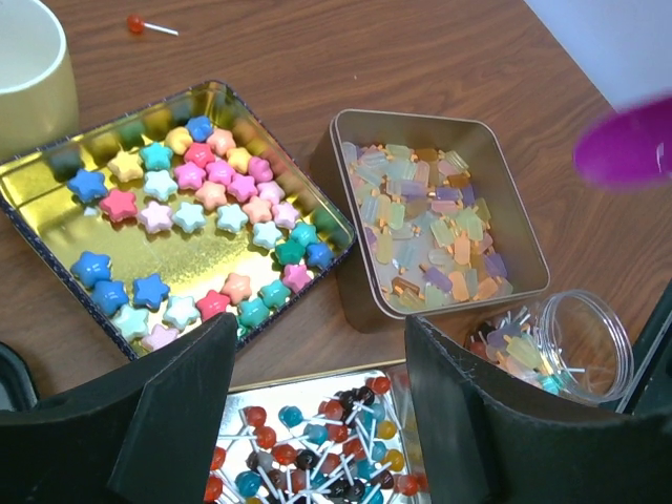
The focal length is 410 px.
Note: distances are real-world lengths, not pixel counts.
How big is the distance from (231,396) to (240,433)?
0.03 meters

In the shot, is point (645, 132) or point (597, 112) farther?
point (597, 112)

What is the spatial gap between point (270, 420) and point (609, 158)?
302 millimetres

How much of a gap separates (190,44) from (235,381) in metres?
0.31

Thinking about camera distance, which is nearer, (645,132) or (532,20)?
(645,132)

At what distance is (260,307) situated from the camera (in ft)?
0.98

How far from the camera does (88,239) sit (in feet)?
0.92

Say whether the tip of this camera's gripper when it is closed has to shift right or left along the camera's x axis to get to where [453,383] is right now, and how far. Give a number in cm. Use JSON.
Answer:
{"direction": "right", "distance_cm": 3.2}

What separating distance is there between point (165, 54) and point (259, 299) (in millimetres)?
247

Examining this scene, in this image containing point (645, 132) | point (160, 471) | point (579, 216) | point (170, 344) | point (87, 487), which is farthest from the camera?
point (579, 216)

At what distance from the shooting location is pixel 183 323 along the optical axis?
0.27 m

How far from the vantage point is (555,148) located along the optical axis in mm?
559

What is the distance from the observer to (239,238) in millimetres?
323

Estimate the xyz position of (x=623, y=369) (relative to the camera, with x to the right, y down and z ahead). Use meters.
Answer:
(0.218, 0.088, 0.314)

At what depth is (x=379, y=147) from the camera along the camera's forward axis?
1.352 feet

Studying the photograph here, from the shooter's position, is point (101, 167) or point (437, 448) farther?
point (101, 167)

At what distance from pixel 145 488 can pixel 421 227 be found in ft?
1.15

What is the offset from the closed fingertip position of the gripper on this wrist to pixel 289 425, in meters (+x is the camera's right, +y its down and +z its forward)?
(-0.029, 0.092, 0.132)

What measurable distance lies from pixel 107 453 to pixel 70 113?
25.7 cm

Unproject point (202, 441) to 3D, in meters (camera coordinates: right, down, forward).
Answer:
(-0.038, 0.050, 0.110)

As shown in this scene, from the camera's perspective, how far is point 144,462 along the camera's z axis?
0.08m

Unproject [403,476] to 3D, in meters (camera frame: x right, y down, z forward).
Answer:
(0.045, 0.161, 0.297)

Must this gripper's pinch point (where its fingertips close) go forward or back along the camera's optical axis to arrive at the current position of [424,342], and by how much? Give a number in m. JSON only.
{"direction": "back", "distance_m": 0.034}

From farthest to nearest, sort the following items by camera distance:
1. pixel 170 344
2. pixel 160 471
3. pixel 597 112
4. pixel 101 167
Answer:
pixel 597 112
pixel 101 167
pixel 170 344
pixel 160 471

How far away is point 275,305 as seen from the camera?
307mm

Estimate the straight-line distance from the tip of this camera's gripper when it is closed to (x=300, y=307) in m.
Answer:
0.18

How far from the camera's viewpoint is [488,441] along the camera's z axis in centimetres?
6.8
